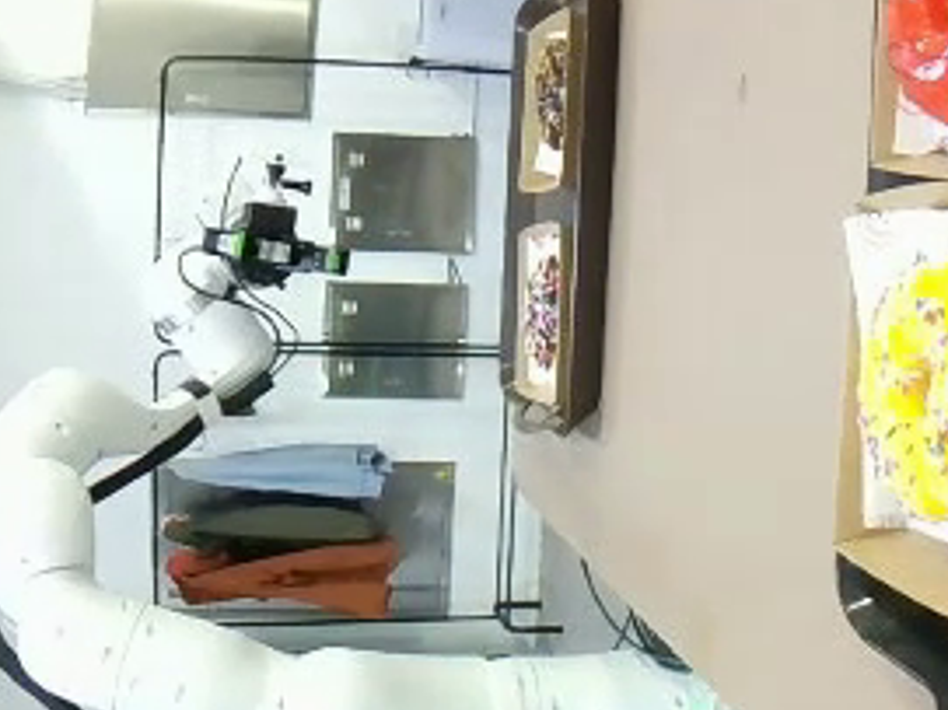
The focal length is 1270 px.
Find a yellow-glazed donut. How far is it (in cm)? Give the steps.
Pixel: (942, 348)
Edge pixels: (942, 260), (942, 519)
Size in the image = 519 - 260 = 259 px
True size: about 9.2 cm
Depth = focal length * true size / size in the image = 1270 * 9.2 / 259 = 45.1 cm
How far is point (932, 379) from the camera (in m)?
0.428
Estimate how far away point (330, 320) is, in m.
4.375
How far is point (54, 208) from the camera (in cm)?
409.4
